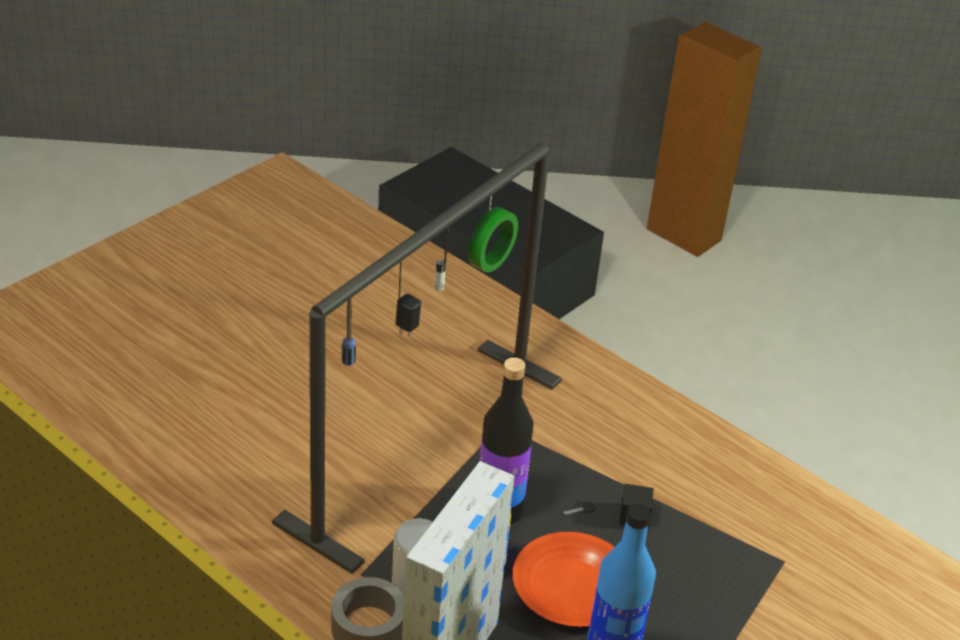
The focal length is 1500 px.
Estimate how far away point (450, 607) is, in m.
1.933
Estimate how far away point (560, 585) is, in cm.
224.3
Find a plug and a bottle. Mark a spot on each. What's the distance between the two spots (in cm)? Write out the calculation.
Plug: pixel (408, 313), depth: about 215.8 cm
Bottle: pixel (624, 583), depth: about 200.1 cm
Offset across the image: about 46.8 cm
Depth offset = 215.8 - 200.1 = 15.7 cm
Distance = sqrt(offset across the image^2 + depth offset^2) = sqrt(46.8^2 + 15.7^2) = 49.4 cm
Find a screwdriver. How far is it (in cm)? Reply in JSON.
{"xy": [349, 341], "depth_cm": 209.2}
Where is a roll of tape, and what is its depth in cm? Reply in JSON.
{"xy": [363, 598], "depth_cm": 217.9}
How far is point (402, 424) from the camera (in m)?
2.499
